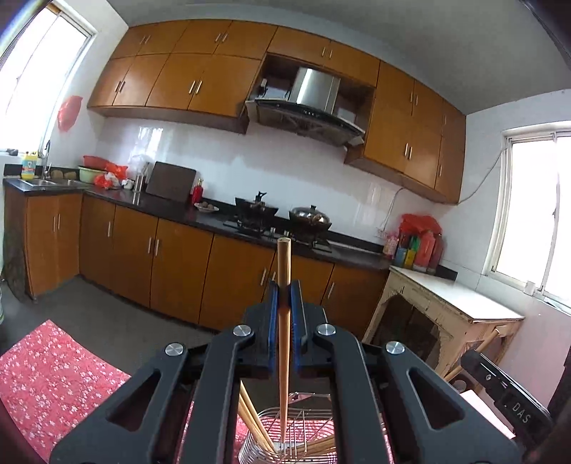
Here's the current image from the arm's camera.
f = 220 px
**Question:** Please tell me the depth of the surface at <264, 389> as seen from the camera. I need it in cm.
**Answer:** Its depth is about 98 cm.

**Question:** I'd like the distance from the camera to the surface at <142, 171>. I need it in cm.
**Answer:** 156 cm, roughly.

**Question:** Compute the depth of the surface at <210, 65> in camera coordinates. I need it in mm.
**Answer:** The surface at <210, 65> sits about 1218 mm away.

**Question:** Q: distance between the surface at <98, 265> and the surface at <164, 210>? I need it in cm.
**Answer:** approx 72 cm

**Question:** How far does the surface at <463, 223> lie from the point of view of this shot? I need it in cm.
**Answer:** About 147 cm.

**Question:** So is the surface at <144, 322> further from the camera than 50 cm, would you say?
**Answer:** Yes.

